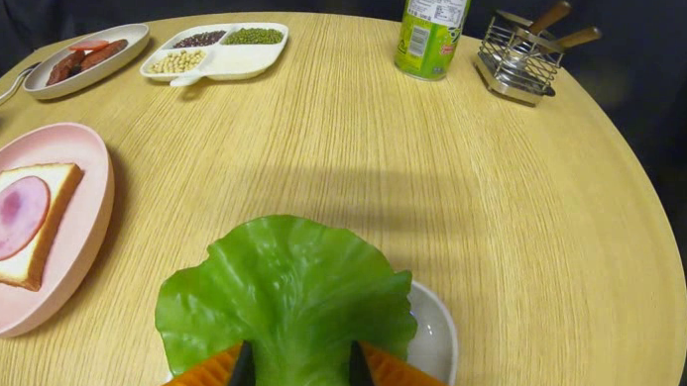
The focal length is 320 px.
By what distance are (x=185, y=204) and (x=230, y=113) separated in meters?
0.110

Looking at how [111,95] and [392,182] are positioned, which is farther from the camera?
[111,95]

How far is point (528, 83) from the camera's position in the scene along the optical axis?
1.041ft

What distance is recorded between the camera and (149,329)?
143mm

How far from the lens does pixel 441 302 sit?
16.4cm

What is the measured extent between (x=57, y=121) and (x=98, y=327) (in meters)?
0.286

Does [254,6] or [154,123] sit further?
[254,6]

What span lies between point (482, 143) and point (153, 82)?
34.2 centimetres

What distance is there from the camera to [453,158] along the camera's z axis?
25.6 cm

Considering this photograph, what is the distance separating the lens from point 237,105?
10.73 inches

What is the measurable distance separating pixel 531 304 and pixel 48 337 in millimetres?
317

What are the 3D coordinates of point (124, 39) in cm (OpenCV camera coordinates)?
(-32.9, -29.2, 37.1)

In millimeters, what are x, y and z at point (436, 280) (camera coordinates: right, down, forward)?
(57, 59, 184)

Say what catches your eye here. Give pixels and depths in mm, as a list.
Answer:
- round wooden table (354, 145): 252 mm
- small white tray (437, 335): 154 mm

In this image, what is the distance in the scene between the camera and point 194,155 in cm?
23.1

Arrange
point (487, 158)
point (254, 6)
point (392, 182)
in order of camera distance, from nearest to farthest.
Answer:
point (392, 182)
point (487, 158)
point (254, 6)

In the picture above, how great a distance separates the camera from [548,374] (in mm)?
145

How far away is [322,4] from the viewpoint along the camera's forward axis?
511mm
